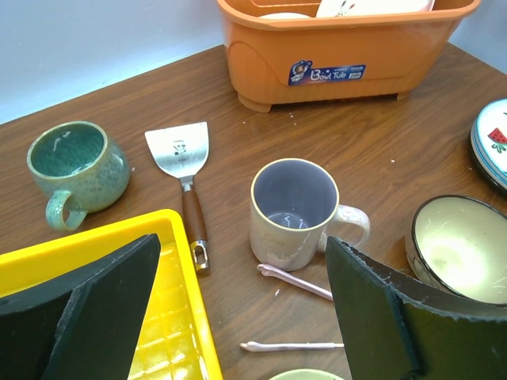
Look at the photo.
Q1. For someone behind the camera facing the same way, is the mug at (76, 176) on their left-hand side?
A1. Yes.

Q2. Sliding the mug at (76, 176) away from the metal spatula at (178, 148)? Push it left or right, as the camera sees it?
A2. Left.

